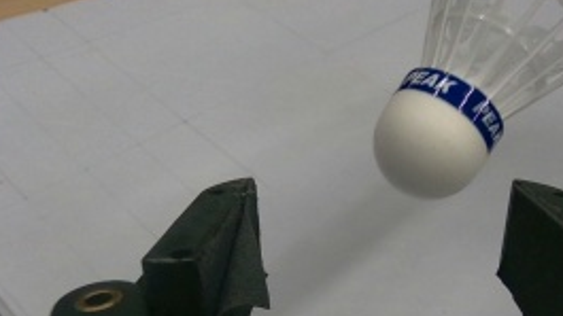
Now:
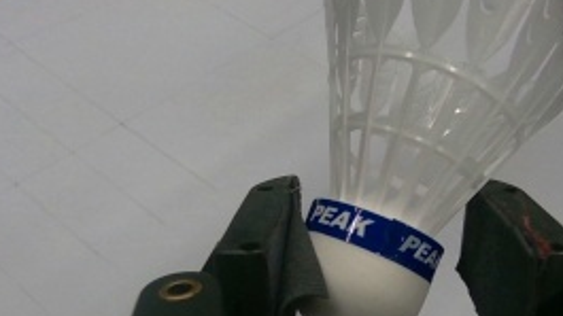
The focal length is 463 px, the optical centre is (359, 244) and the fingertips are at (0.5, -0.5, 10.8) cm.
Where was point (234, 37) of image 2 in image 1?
[292, 49]
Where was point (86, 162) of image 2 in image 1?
[150, 153]
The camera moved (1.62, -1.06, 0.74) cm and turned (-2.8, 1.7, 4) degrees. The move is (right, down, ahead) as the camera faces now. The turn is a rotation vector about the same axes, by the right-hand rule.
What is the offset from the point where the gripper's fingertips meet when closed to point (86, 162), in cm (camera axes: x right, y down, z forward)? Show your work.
Same point in image 1: (150, 153)
Lens distortion: small
With the camera's turn undone = (150, 153) rotated by (2.8, -1.7, -4) degrees = (124, 144)
Disparity in x = 124 - 86 = 38 px
Pixels from centre = 124 - 359 = -235 px
Depth = (focal length * move right - pixels from centre * move ahead) / disparity = (463 * 1.62 - (-235) * 0.74) / 38 = (750.06 - (-173.9)) / 38 = 923.96 / 38 = 24.3 cm
Right of the camera: about -14.5 cm
Down from the camera: about -4.4 cm
Offset = (right, down, depth) - fingertips = (-14.5, -4.4, 24.3) - (0.5, -0.5, 10.8) = (-15.0, -3.9, 13.5) cm
Between the fingers? no
